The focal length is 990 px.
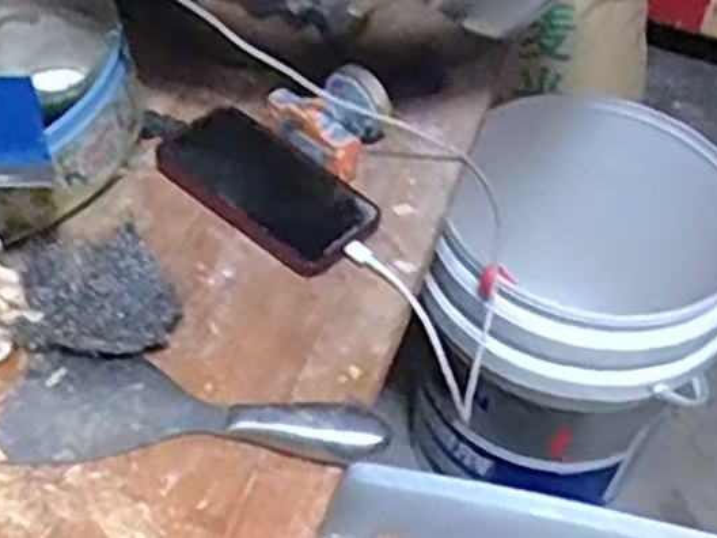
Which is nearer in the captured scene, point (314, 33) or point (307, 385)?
point (307, 385)

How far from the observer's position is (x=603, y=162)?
3.449 ft

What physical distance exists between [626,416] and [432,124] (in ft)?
1.287

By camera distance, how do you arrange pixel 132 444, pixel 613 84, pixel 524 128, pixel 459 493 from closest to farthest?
1. pixel 132 444
2. pixel 459 493
3. pixel 524 128
4. pixel 613 84

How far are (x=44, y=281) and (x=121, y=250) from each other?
0.156ft

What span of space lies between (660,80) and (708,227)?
2.572 ft

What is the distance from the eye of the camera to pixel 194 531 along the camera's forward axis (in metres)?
0.524

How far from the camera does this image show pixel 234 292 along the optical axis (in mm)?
632

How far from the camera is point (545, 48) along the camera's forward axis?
1.464 metres

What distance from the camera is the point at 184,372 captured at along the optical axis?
596 mm

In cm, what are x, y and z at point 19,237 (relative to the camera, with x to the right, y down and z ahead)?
(-21.5, -2.0, 63.0)

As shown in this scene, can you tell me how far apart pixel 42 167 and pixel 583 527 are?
16.89 inches

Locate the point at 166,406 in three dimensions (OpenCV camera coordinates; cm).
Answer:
(-11.0, 7.9, 57.0)

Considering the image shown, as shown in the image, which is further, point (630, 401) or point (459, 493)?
point (630, 401)

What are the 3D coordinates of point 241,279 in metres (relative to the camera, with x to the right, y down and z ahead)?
(-0.076, 0.007, 0.641)

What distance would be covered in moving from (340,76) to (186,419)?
0.274 metres

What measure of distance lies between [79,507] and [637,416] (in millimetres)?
622

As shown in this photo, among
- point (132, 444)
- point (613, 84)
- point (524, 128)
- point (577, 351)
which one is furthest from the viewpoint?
point (613, 84)

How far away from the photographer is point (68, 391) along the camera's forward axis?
0.572 metres

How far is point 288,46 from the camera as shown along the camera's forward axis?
2.508 feet

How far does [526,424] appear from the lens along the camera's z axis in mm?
980

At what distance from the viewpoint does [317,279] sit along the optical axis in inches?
25.51

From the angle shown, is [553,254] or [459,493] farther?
[553,254]
